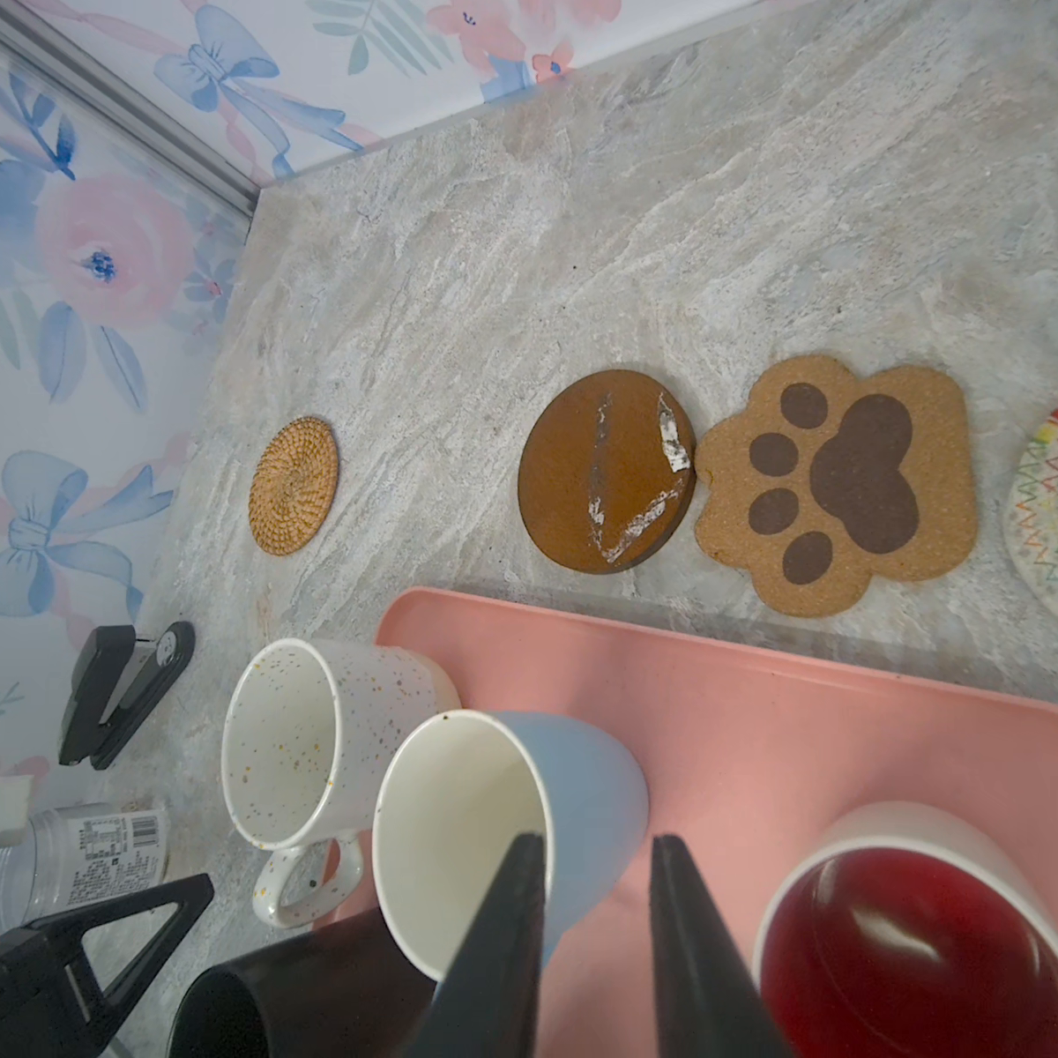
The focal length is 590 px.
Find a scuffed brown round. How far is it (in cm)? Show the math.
Position in the image: (606, 473)
Edge pixels: (607, 370), (607, 574)
Span in the image = 574 − 370 = 204 px
Physical span ≈ 11.4 cm
Depth = focal length × physical span / span in the image = 590 × 11.4 / 204 = 33.0 cm
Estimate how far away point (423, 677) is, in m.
0.320
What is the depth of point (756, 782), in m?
0.264
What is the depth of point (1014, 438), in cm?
25.0
